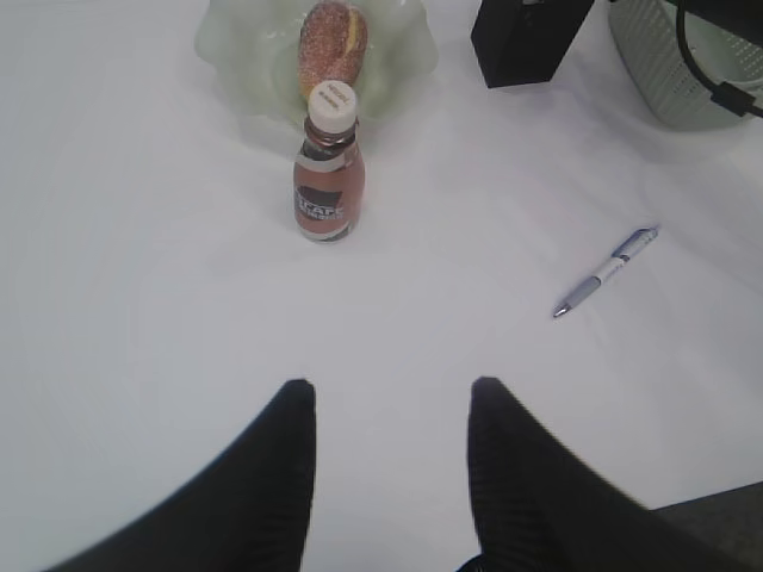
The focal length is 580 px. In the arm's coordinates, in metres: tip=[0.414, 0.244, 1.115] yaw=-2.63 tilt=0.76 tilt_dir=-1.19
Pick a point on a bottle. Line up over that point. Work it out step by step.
Bottle: at (328, 178)
Going straight down, the gripper lands at: (327, 483)
Offset right in the image: about -0.013 m
Offset up in the image: about 0.208 m
Image right, in the arm's axes = (cos(yaw), sin(yaw)) = (cos(-2.63), sin(-2.63)) = (-0.872, -0.490)
Image up, in the arm's axes = (-sin(yaw), cos(yaw)) = (0.490, -0.872)
Move = offset right * image right + offset up * image up = -0.013 * (-0.872, -0.490) + 0.208 * (0.490, -0.872) = (0.113, -0.175) m
Goal = tip + move = (0.414, 0.244) + (0.113, -0.175) = (0.527, 0.069) m
Length of the move = sqrt(0.113^2 + (-0.175)^2) = 0.208 m
Already lined up (within 0.02 m)? 0.208 >= 0.02, so no
